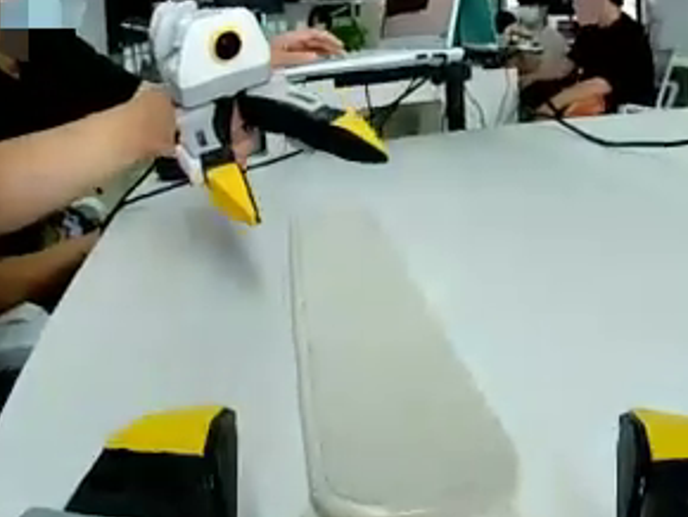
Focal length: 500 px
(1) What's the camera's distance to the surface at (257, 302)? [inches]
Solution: About 11.2in.
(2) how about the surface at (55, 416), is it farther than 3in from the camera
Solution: Yes
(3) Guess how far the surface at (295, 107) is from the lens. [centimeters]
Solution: I'd estimate 35.4cm.
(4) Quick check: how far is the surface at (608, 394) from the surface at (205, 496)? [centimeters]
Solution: 15.5cm or so.
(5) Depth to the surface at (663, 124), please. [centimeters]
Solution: 65.9cm.
